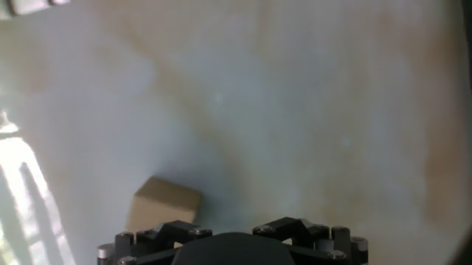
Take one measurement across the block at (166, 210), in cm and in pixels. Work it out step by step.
Actual size: about 5.8 cm
Opposite edges: (132, 202), (194, 217)
Apparent size = sqrt((194 - 132)^2 + (217 - 202)^2) = 64 px
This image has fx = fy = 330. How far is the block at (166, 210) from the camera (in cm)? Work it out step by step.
Depth = focal length * actual size / apparent size = 330 * 5.8 / 64 = 29.9 cm
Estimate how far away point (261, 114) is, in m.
0.350
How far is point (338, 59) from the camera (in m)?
0.343
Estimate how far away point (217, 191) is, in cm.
36.2
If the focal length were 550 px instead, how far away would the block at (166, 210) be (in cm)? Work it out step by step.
Depth = focal length * actual size / apparent size = 550 * 5.8 / 64 = 49.8 cm
